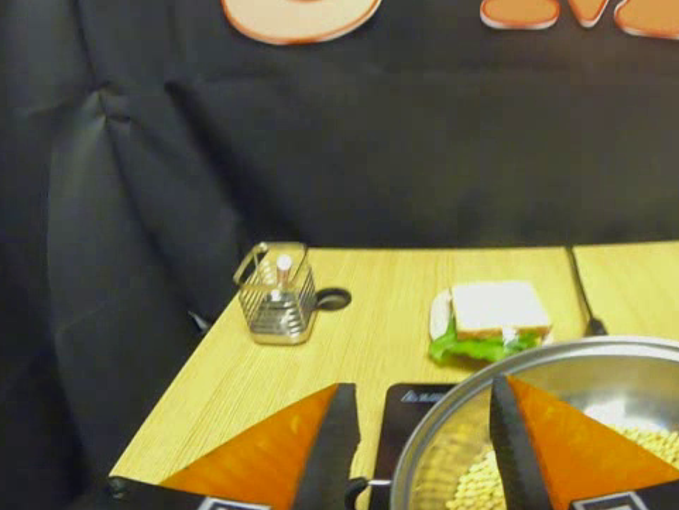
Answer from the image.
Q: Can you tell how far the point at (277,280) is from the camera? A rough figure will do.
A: Its depth is about 50 centimetres.
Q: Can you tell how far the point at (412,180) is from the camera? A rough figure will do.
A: Its depth is about 66 centimetres.
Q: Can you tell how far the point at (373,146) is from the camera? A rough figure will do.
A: Its depth is about 65 centimetres.
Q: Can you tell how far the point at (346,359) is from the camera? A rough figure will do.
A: Its depth is about 51 centimetres.
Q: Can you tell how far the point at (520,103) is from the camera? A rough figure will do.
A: Its depth is about 56 centimetres.
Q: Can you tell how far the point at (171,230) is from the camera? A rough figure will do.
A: Its depth is about 74 centimetres.
